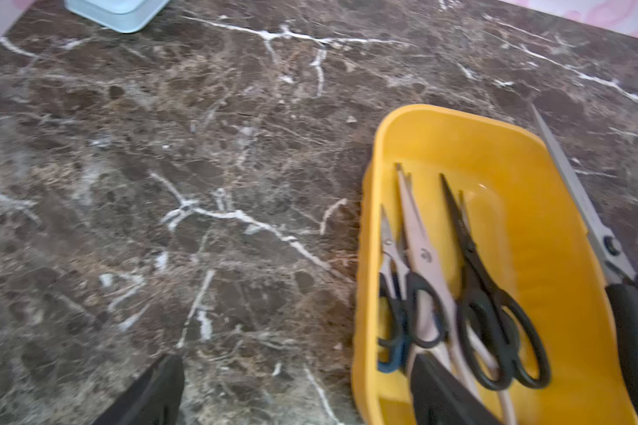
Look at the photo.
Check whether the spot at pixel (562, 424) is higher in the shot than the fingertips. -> No.
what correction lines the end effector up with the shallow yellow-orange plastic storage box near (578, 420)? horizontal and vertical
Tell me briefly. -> About 18.2 centimeters to the right and 11.4 centimeters down.
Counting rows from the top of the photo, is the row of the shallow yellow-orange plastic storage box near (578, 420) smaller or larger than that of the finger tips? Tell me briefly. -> The row number is larger for the shallow yellow-orange plastic storage box near (578, 420).
